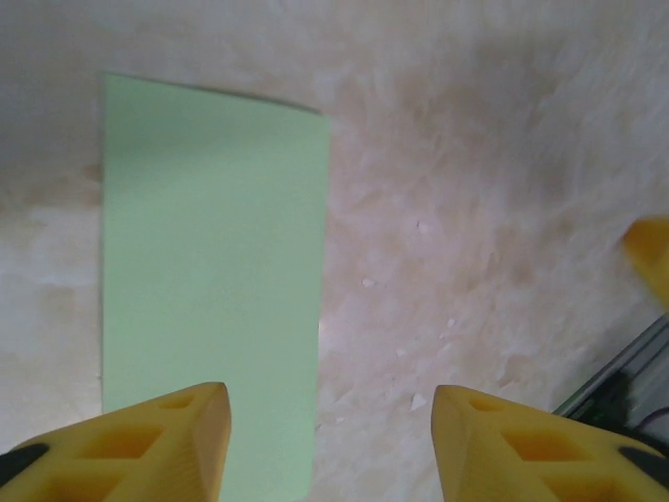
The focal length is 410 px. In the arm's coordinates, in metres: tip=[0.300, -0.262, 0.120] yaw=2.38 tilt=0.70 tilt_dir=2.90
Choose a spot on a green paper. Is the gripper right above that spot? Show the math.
Green paper: pixel (214, 183)
Going straight down, the gripper lands at: (187, 307)
Offset right in the image ≈ 0.013 m
Offset up in the image ≈ 0.054 m
Image right, in the arm's axes = (cos(yaw), sin(yaw)) = (cos(2.38), sin(2.38)) = (-0.724, 0.690)
Image up, in the arm's axes = (-sin(yaw), cos(yaw)) = (-0.690, -0.724)
Move = offset right * image right + offset up * image up = 0.013 * (-0.724, 0.690) + 0.054 * (-0.690, -0.724) = (-0.047, -0.030) m
Goal = tip + move = (0.300, -0.262) + (-0.047, -0.030) = (0.253, -0.292) m
Distance to move = sqrt((-0.047)^2 + (-0.030)^2) = 0.056 m
Lined up (within 0.02 m)? 0.056 >= 0.02, so no
